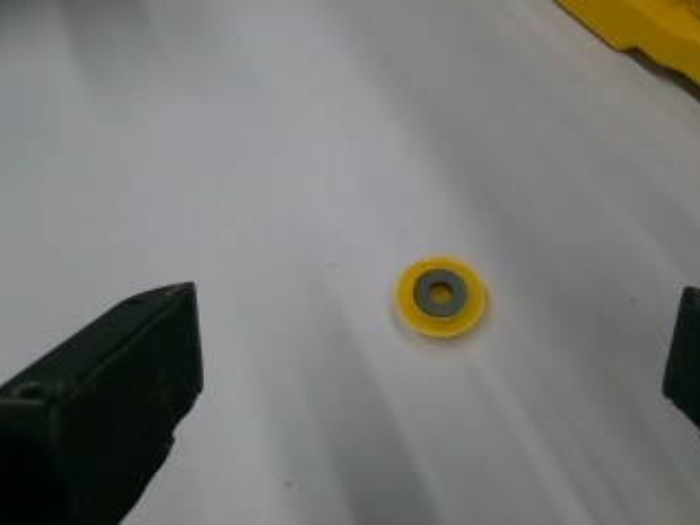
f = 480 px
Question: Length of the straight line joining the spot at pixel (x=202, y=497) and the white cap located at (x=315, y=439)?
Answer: no white cap in view

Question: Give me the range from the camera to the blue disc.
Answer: not in view

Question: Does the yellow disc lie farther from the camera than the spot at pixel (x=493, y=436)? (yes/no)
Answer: yes

